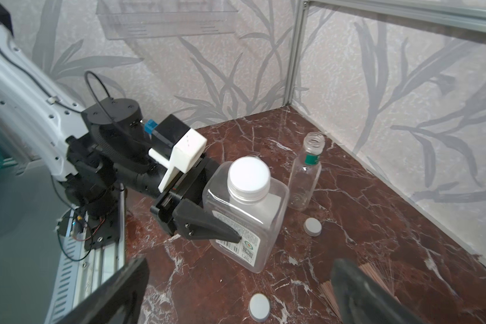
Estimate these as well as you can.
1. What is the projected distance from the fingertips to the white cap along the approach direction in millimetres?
about 88 millimeters
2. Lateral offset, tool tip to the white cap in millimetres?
7 millimeters to the right
